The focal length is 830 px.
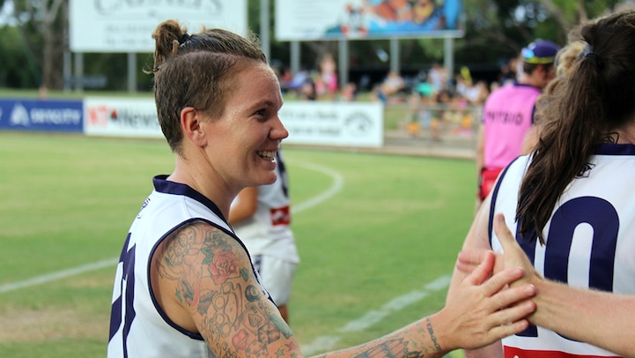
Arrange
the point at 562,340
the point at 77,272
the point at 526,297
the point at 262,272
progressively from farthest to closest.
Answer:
1. the point at 77,272
2. the point at 262,272
3. the point at 562,340
4. the point at 526,297

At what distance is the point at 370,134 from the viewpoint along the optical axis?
21974 mm

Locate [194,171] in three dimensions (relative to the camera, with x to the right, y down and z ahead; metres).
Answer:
(-0.35, -0.02, 2.35)

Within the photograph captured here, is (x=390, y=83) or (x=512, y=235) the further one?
(x=390, y=83)

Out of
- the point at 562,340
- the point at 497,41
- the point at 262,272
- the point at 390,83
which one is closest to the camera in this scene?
the point at 562,340

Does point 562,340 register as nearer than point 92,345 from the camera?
Yes

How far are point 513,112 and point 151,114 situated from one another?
19.3m

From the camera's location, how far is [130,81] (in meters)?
32.7

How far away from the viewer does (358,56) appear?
54743mm

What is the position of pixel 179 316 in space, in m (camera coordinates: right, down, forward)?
(-0.35, 0.35, 2.10)

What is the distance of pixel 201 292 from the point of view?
2.02 metres

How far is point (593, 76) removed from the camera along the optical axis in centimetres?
234

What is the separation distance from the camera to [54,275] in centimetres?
799

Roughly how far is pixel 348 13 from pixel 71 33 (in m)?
12.4

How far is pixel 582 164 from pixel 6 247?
8.17m

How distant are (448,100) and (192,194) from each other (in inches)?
920

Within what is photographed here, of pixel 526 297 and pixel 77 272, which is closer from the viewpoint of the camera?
pixel 526 297

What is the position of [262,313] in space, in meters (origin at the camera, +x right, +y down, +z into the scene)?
(-0.13, 0.33, 2.05)

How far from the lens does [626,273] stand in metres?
2.20

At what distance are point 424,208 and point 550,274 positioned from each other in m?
10.0

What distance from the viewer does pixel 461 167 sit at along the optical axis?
59.5ft

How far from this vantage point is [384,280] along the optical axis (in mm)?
7834

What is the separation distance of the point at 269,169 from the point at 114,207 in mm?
10128
